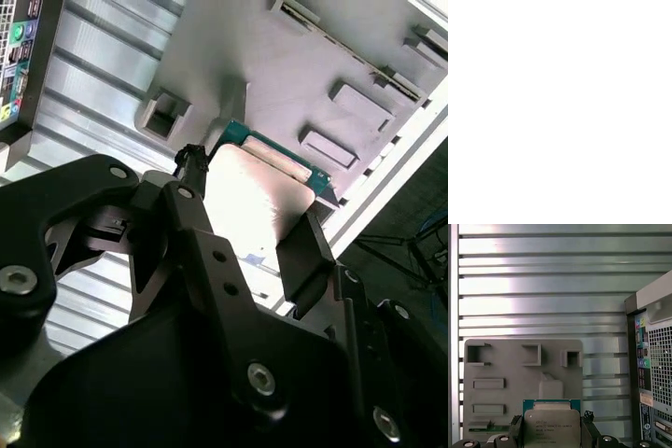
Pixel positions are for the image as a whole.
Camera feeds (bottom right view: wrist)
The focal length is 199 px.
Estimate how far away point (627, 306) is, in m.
0.356
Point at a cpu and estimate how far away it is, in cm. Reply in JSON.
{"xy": [552, 433], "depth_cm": 14.9}
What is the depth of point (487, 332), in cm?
37.3
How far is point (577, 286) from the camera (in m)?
0.380
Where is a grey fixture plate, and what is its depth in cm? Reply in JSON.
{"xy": [505, 368], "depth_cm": 36.2}
